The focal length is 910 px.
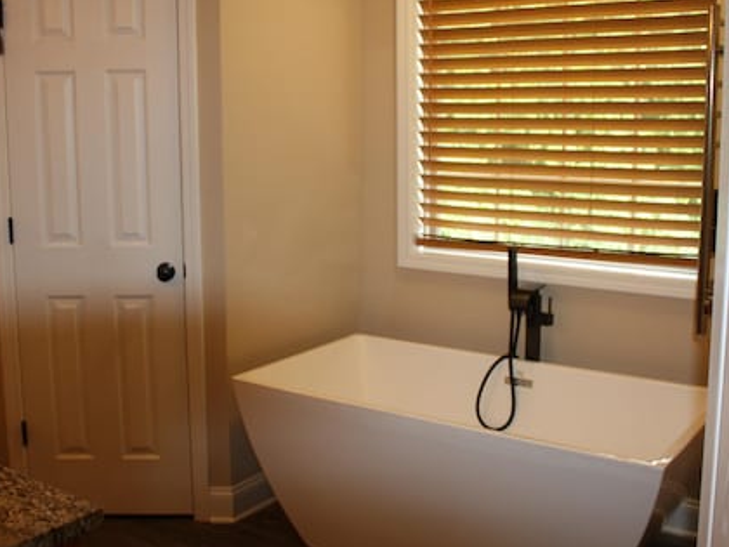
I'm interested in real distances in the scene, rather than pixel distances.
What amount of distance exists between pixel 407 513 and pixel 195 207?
138cm

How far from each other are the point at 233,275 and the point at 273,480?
805 mm

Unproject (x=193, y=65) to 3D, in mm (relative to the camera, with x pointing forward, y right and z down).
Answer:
(3394, -645, -786)

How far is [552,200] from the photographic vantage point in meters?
3.65

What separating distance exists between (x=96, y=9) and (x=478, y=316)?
1968mm

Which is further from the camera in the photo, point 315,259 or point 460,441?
point 315,259

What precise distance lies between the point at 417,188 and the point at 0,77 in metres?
1.77

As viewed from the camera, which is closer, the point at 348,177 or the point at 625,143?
the point at 625,143

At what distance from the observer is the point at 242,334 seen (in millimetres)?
3635

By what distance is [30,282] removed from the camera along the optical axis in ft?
11.6

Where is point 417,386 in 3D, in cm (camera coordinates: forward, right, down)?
(382, 22, 47)

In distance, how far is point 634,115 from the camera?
3401mm

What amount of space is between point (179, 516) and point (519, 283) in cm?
168

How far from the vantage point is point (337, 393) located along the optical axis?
3740 mm

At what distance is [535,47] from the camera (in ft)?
11.8

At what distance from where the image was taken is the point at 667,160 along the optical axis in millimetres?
3357

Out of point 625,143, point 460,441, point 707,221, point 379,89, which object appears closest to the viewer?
point 707,221

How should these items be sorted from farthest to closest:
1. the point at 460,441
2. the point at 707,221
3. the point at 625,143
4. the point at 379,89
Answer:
the point at 379,89
the point at 625,143
the point at 460,441
the point at 707,221

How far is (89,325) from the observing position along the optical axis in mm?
3563

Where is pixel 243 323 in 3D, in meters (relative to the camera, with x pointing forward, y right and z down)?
(3.64, -0.48, 0.20)

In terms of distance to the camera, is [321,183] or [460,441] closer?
[460,441]

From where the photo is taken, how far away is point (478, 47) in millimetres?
3747

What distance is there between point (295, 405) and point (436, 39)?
1.70 meters
